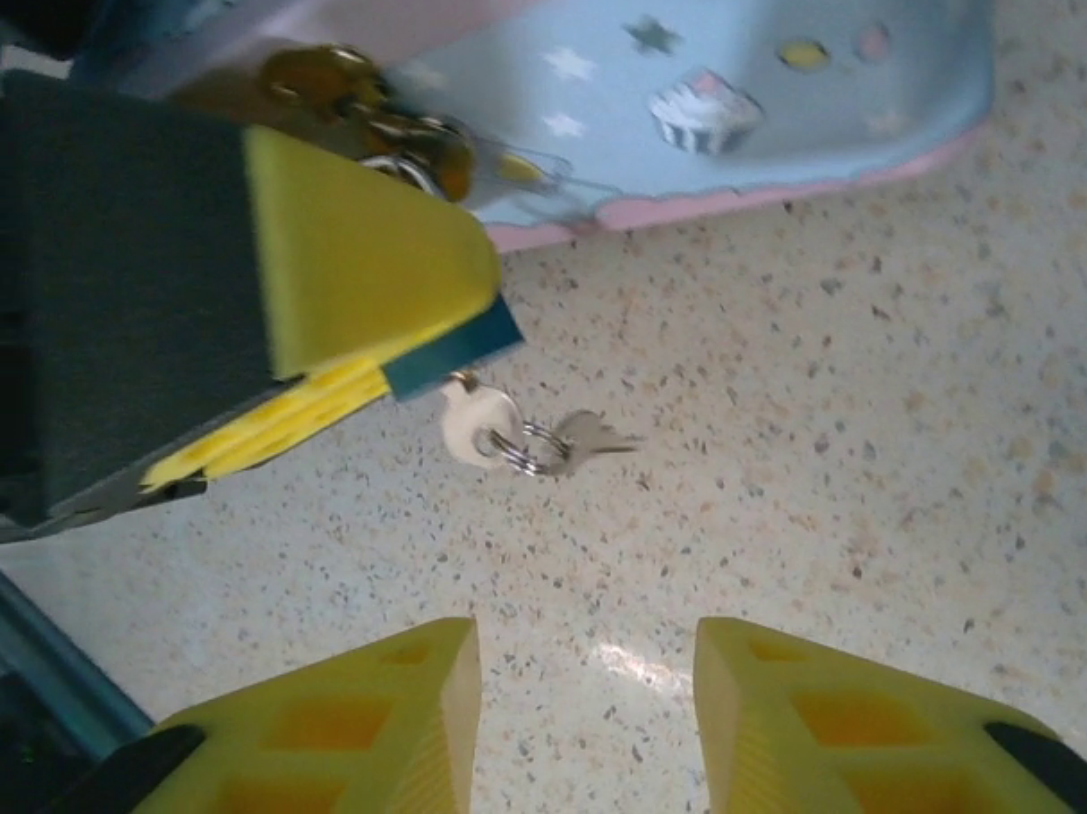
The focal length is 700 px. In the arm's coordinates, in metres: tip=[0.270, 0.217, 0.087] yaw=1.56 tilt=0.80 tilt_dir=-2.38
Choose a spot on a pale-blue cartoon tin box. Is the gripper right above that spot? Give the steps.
Pale-blue cartoon tin box: pixel (670, 88)
Spot straight below the gripper: (787, 568)
Gap right in the image ≈ 0.011 m, ignoring height (the point only appears left of the landing spot because of the viewpoint)
Gap up in the image ≈ 0.077 m
Image right, in the arm's axes = (cos(yaw), sin(yaw)) = (cos(1.56), sin(1.56)) = (0.011, 1.000)
Image up, in the arm's axes = (-sin(yaw), cos(yaw)) = (-1.000, 0.011)
Move = gap right × image right + gap up × image up = 0.011 × (0.011, 1.000) + 0.077 × (-1.000, 0.011) = (-0.077, 0.012) m
Goal = tip + move = (0.270, 0.217) + (-0.077, 0.012) = (0.193, 0.229) m
Length of the move = √((-0.077)² + 0.012²) = 0.078 m
Lined up (within 0.02 m)? 0.078 ≥ 0.02, so no
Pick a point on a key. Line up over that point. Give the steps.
Key: pixel (586, 437)
Spot straight below the gripper: (787, 568)
Gap right in the image ≈ -0.053 m
Gap up in the image ≈ 0.029 m
Image right, in the arm's axes = (cos(yaw), sin(yaw)) = (cos(1.56), sin(1.56)) = (0.011, 1.000)
Image up, in the arm's axes = (-sin(yaw), cos(yaw)) = (-1.000, 0.011)
Move = gap right × image right + gap up × image up = -0.053 × (0.011, 1.000) + 0.029 × (-1.000, 0.011) = (-0.030, -0.053) m
Goal = tip + move = (0.270, 0.217) + (-0.030, -0.053) = (0.240, 0.164) m
Length of the move = √((-0.030)² + (-0.053)²) = 0.061 m
Lined up already (within 0.02 m)? 0.061 ≥ 0.02, so no
